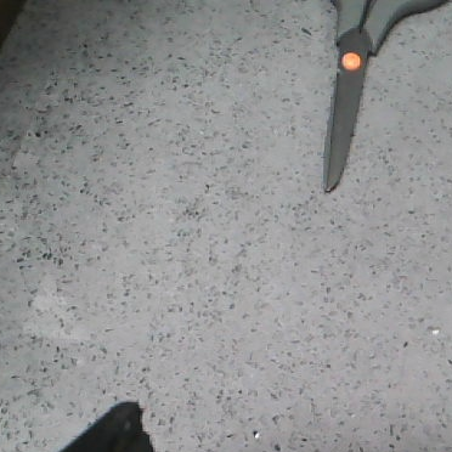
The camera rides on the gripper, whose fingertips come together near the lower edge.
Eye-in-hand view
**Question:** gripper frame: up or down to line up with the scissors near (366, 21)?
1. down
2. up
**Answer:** 2

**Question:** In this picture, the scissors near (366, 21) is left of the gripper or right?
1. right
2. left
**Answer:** 1

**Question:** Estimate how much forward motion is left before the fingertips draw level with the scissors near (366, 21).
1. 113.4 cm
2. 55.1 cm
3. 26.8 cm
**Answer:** 3

